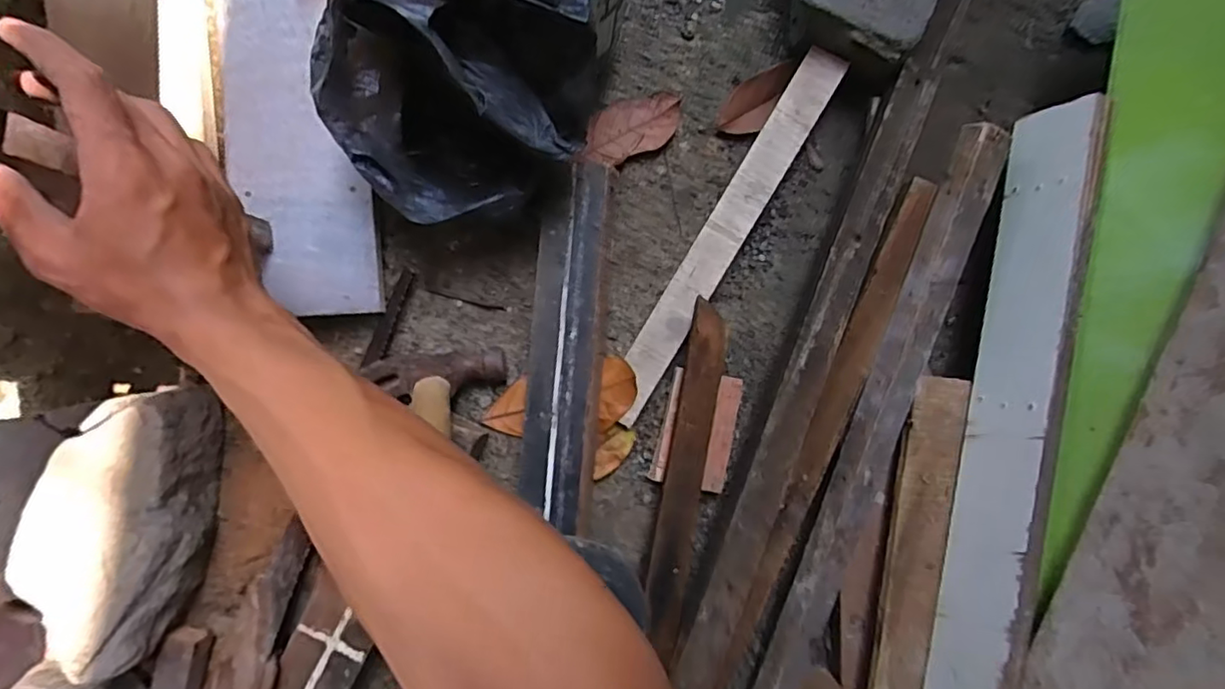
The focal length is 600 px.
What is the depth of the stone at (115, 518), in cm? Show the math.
Opposite edges: (205, 386), (54, 668)
Real size ≈ 24.4 cm
Size in pixels = sqrt((205 - 54)^2 + (668 - 386)^2) = 320 px
Depth = focal length * real size / size in pixels = 600 * 24.4 / 320 = 45.8 cm
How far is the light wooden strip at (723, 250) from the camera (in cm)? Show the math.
Opposite edges: (838, 56), (620, 420)
Real size ≈ 36.0 cm
Size in pixels = sqrt((838 - 620)^2 + (420 - 56)^2) = 424 px
Depth = focal length * real size / size in pixels = 600 * 36.0 / 424 = 50.9 cm
